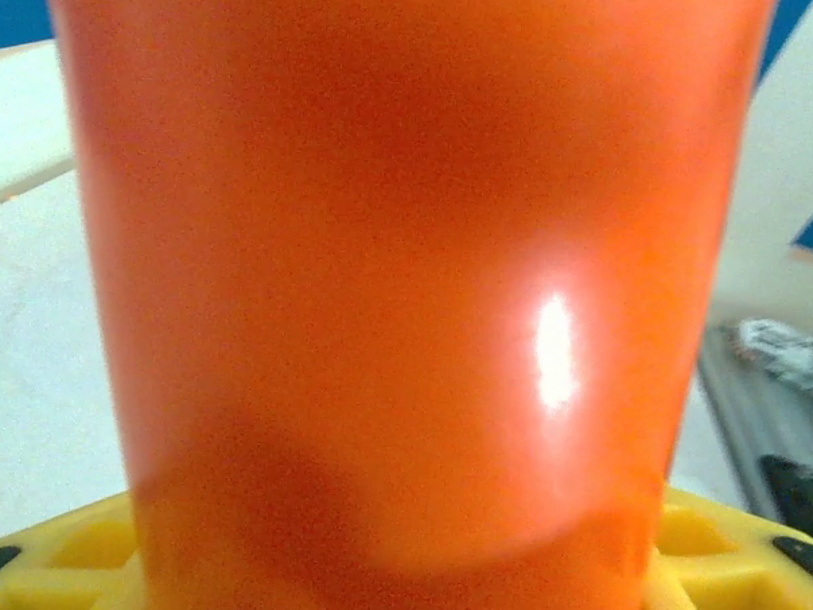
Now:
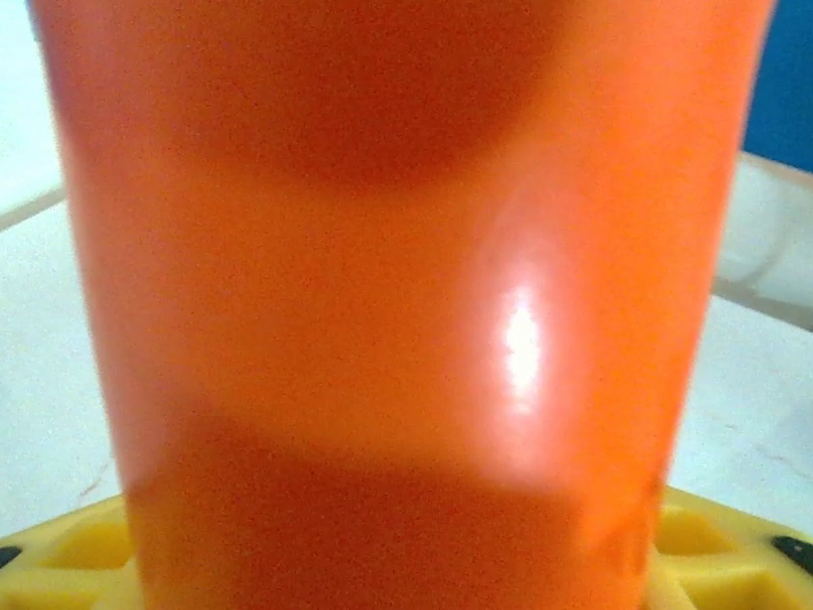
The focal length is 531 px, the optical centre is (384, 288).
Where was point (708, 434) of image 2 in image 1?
hidden
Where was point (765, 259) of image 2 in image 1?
hidden
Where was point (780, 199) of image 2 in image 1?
hidden
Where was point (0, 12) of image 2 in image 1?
out of view
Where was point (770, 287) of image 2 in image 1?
hidden
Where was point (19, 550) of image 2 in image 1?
on the gripper
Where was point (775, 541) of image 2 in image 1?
on the gripper
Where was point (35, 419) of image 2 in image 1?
out of view
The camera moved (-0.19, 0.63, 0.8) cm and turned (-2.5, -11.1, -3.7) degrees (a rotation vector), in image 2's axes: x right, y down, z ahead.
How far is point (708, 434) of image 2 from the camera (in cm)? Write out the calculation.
Match in image 1: hidden, so can't triangulate
Depth: about 39.4 cm
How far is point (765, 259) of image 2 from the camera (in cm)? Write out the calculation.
Match in image 1: hidden, so can't triangulate
Depth: about 55.0 cm
